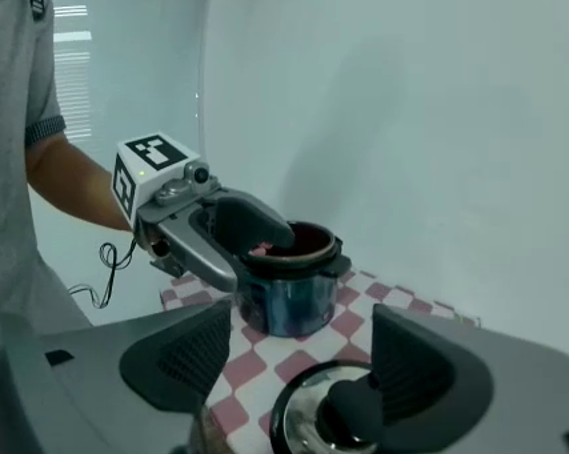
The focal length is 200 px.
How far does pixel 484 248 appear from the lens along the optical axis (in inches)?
14.55

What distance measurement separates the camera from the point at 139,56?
2.172ft

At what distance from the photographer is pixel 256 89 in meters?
0.877

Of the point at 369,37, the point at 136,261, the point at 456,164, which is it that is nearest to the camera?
the point at 456,164

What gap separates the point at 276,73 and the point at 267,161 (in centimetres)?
41.9

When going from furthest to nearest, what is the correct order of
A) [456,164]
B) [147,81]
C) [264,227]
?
[147,81] → [456,164] → [264,227]

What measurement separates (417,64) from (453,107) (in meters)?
0.160

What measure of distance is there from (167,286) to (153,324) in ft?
2.181

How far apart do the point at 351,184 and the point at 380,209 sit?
0.138 m

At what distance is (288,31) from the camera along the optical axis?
2.195 ft

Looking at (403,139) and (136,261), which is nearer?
(403,139)

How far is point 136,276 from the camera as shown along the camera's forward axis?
0.974 m

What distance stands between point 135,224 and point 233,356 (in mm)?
346

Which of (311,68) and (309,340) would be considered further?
(311,68)

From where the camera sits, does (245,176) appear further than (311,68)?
Yes

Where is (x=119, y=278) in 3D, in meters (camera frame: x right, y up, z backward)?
(-0.882, -0.290, -0.915)

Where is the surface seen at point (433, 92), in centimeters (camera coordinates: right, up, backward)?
(38.5, 34.5, -37.6)

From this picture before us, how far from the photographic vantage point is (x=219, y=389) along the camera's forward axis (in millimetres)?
317

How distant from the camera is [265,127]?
0.872 meters

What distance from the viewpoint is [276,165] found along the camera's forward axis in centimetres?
90.9

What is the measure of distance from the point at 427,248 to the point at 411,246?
0.049 m

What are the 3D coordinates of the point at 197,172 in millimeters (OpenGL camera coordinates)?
(-96, 59, -210)

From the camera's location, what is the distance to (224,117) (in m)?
1.011
